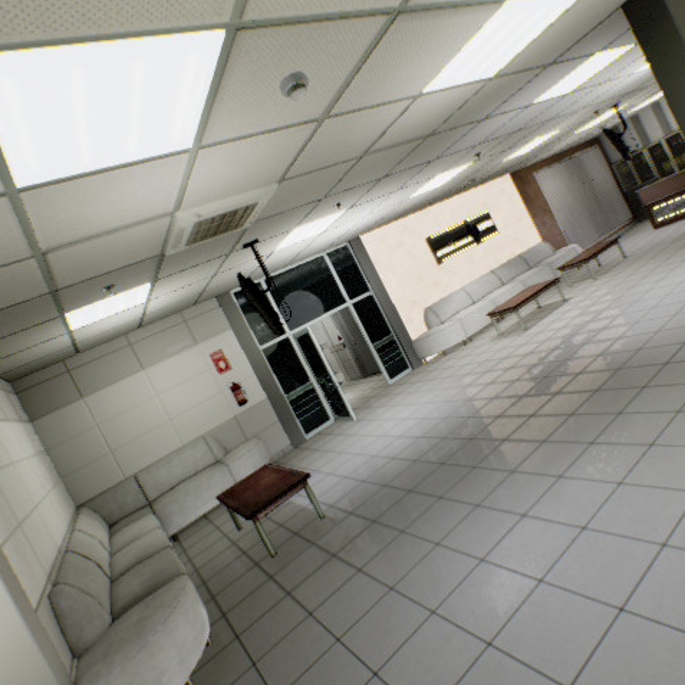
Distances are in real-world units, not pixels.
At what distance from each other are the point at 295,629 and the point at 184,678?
810 millimetres

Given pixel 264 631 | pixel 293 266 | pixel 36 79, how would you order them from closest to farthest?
pixel 36 79 < pixel 264 631 < pixel 293 266

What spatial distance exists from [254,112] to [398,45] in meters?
0.99

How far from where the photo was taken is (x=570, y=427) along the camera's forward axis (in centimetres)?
439

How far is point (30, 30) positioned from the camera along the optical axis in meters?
1.50

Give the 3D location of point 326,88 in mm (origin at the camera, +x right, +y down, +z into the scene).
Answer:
(-100, -1629, 2849)

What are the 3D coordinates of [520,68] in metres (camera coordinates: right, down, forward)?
(1.73, -2.68, 4.30)

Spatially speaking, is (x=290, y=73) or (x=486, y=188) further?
(x=486, y=188)

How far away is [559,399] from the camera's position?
16.7 ft

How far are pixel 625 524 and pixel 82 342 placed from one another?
7.00m

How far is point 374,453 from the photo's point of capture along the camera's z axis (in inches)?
255

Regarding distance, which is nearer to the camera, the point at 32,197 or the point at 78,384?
the point at 32,197

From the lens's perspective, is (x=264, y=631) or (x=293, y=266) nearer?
(x=264, y=631)

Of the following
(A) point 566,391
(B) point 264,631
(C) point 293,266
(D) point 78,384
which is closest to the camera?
(B) point 264,631

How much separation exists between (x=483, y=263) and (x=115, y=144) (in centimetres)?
1094

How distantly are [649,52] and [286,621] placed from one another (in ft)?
18.9

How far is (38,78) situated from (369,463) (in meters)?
5.39

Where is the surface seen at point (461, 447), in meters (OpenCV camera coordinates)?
(1.34, 1.16, 5.20)

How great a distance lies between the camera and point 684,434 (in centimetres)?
343

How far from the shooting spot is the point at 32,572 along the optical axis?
362 cm

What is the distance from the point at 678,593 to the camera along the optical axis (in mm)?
2295

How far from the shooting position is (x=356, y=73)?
2.86 metres

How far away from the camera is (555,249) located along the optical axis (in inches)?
530
